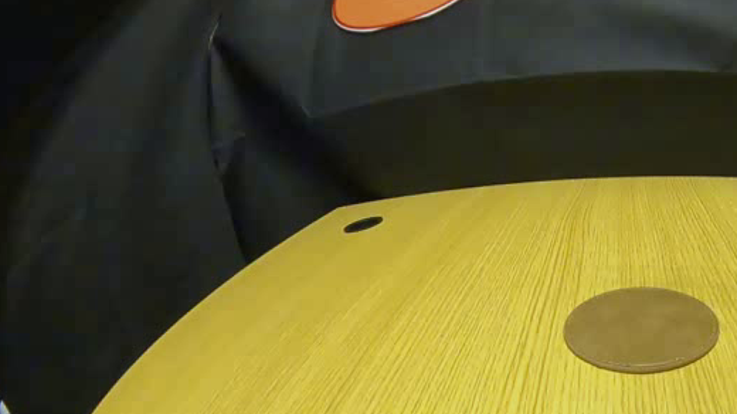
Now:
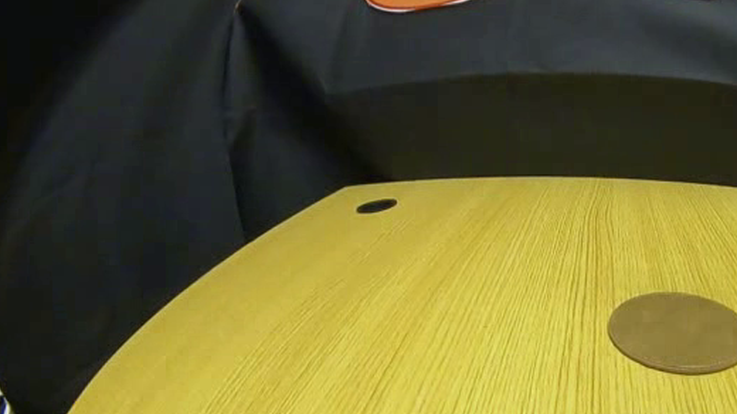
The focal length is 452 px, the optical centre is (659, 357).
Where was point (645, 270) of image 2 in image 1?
[615, 266]
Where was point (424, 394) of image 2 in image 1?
[374, 405]
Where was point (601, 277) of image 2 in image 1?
[568, 277]
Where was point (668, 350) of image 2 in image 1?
[623, 349]
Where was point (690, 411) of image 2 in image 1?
[640, 412]
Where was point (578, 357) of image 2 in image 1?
[529, 361]
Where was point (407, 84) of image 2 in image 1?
[384, 102]
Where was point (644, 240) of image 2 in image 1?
[619, 237]
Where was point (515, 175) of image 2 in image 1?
[499, 183]
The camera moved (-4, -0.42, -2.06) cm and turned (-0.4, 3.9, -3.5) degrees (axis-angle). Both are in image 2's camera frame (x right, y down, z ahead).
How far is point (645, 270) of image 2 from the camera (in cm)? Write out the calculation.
Same point in image 1: (615, 266)
Lens distortion: too large to triangulate
Depth by eye: about 34.6 cm
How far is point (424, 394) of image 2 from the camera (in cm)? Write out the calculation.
Same point in image 1: (374, 405)
Lens distortion: too large to triangulate
Depth by eye: about 20.5 cm
